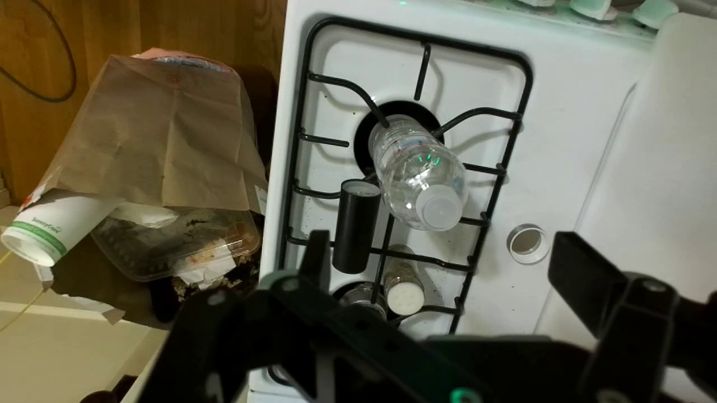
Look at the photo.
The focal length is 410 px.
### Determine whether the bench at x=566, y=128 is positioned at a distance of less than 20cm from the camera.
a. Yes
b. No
b.

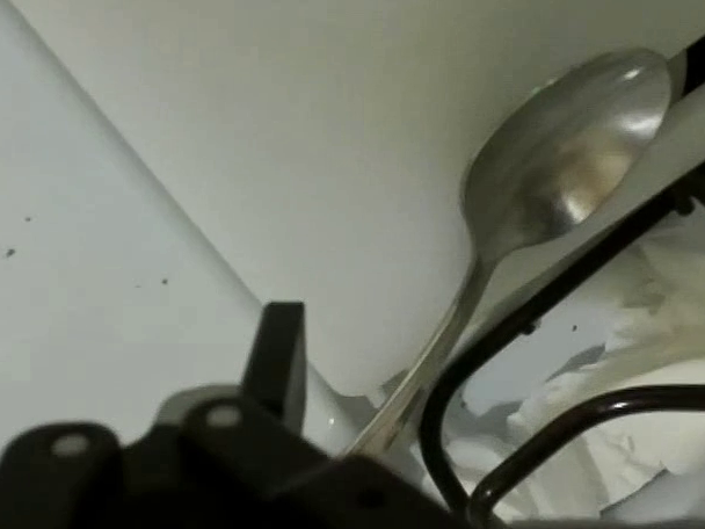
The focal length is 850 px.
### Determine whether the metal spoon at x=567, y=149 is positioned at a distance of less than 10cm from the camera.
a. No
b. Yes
a.

